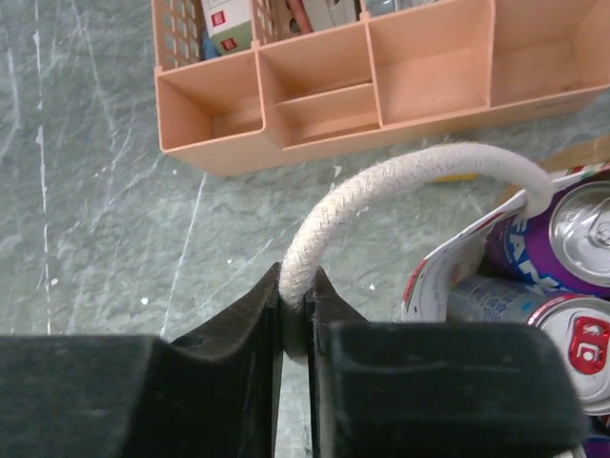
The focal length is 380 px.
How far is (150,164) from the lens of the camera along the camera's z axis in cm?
38.1

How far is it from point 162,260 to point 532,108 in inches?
13.70

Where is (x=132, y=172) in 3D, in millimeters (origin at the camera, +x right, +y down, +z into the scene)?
(-185, -56, 385)

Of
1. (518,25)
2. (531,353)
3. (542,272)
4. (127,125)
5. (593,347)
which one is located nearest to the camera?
(531,353)

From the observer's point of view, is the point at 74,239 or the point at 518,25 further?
the point at 74,239

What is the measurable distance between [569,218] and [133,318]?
0.369m

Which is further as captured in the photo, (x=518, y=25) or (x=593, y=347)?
(x=518, y=25)

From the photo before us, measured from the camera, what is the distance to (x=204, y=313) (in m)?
0.352

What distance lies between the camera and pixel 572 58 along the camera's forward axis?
299 mm

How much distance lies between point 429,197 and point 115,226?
309 millimetres

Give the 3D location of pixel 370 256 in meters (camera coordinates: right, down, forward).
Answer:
(0.050, 0.026, 0.324)

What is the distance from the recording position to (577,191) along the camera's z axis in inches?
7.47

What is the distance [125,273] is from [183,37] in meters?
0.230

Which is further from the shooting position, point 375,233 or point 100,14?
point 100,14

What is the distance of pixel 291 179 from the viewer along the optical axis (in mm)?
346

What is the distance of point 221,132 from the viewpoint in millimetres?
355

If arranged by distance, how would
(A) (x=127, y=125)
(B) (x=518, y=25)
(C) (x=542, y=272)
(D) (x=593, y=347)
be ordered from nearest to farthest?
(D) (x=593, y=347) < (C) (x=542, y=272) < (B) (x=518, y=25) < (A) (x=127, y=125)

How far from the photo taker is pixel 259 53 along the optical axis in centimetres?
26.9

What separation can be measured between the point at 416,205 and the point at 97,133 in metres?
0.339

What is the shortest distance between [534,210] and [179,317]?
1.014 ft

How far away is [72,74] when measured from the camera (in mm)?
414

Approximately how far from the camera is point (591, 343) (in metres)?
0.164

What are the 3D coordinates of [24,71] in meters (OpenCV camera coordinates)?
(-0.334, -0.180, 0.430)
